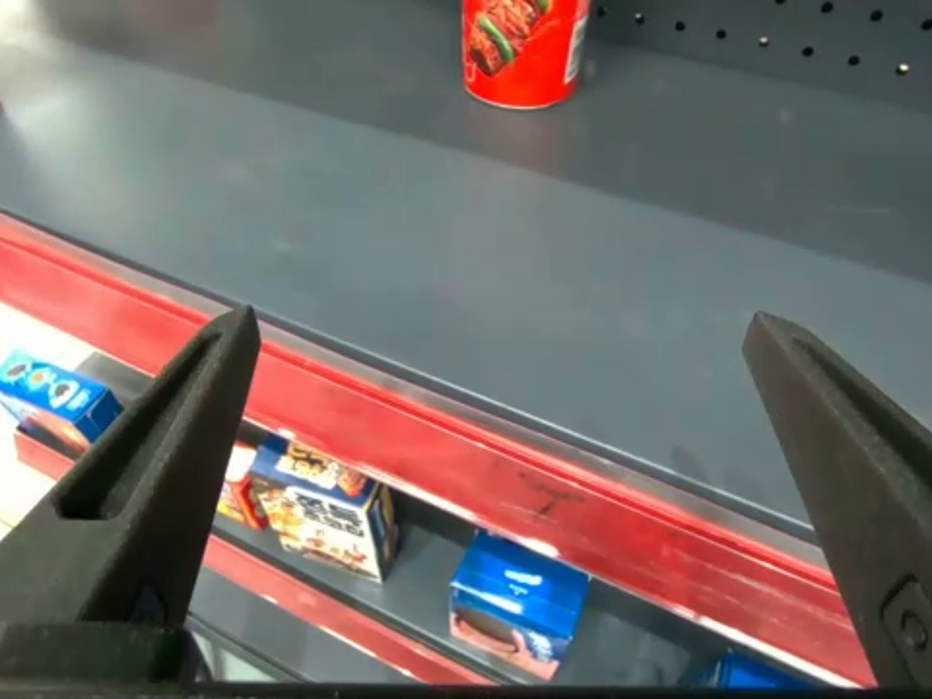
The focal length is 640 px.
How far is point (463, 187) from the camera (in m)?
0.335
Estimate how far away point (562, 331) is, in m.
0.281
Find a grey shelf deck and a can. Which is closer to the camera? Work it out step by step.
Grey shelf deck: at (538, 255), depth ≈ 30.8 cm
Can: at (523, 32), depth ≈ 34.1 cm
Comparison: 30.8 < 34.1
Closer to the camera: grey shelf deck
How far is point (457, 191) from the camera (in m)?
0.333
